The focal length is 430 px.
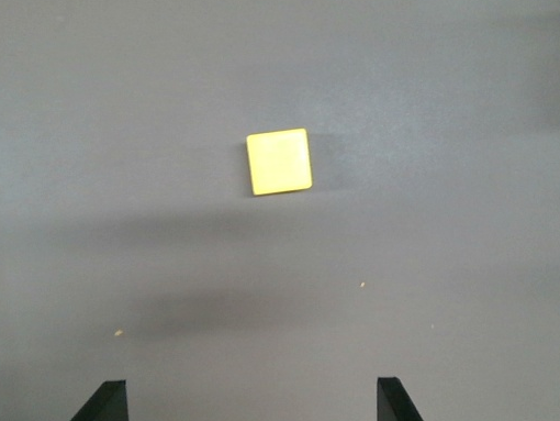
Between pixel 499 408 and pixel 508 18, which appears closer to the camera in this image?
pixel 508 18

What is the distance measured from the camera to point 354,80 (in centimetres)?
39.3

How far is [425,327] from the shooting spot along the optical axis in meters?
0.406

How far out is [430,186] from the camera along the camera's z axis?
1.302 ft

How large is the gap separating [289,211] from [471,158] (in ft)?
0.576

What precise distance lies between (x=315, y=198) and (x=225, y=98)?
0.124m

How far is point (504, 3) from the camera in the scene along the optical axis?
0.384m

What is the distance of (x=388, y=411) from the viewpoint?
0.426 ft

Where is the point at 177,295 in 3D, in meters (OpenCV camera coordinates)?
(-0.100, 0.082, 0.410)

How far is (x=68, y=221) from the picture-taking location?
407mm

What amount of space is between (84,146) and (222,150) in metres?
0.131

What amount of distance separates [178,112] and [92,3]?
4.86 inches

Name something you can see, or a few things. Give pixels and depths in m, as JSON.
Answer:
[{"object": "yellow block", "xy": [279, 161], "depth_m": 0.354}]

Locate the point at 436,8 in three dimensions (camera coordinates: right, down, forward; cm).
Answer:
(14.0, -18.0, 38.6)

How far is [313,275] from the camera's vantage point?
406mm

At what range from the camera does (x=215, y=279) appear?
40.8 centimetres
